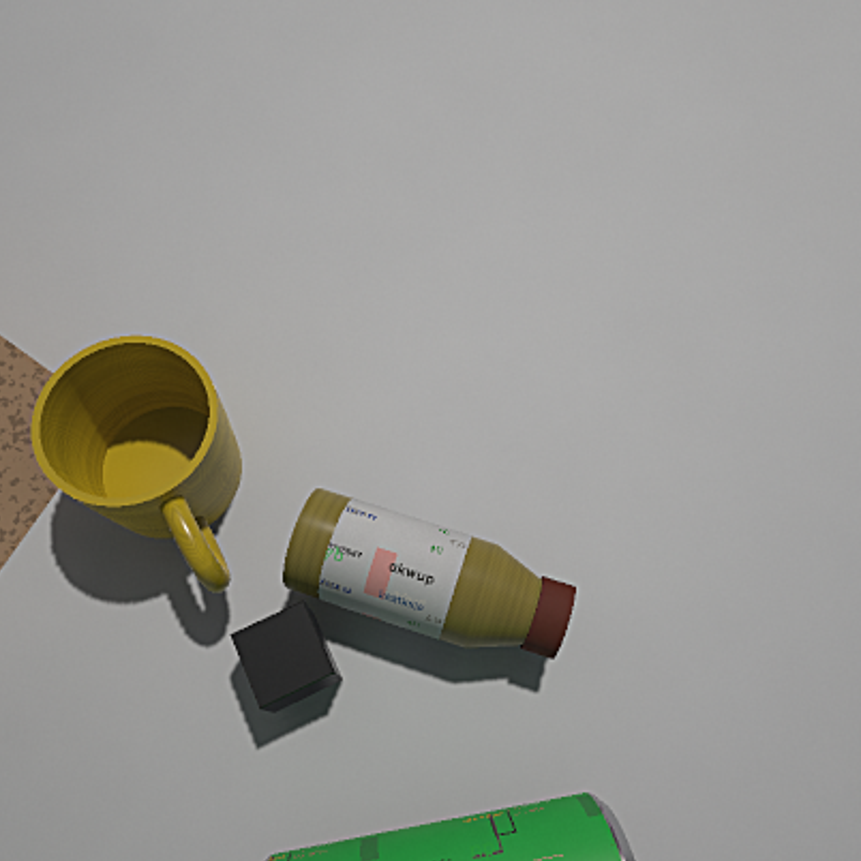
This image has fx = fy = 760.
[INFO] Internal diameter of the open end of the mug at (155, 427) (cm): 6.4
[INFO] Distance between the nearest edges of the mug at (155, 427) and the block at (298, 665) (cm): 1.7
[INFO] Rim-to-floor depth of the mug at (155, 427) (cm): 5.2
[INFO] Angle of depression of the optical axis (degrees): 66
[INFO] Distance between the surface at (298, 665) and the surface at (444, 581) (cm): 6.3
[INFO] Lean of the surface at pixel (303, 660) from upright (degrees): 90
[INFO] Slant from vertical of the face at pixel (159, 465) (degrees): 90
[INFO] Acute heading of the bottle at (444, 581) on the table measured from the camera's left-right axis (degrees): 18
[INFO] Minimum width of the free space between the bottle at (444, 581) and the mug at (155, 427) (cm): 2.1
